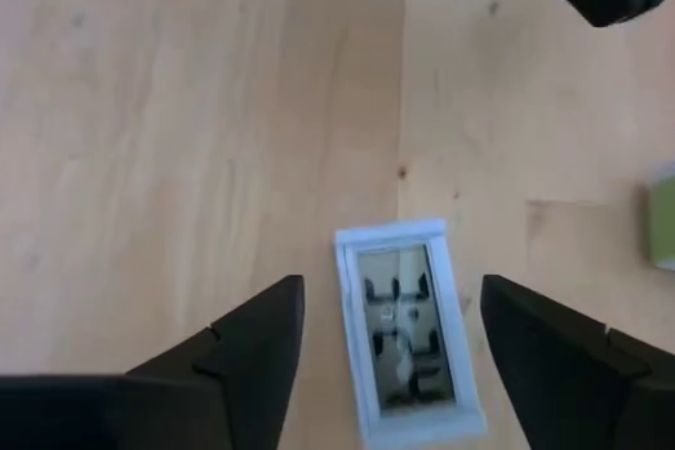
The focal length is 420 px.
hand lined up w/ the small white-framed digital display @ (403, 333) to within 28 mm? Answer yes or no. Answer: yes
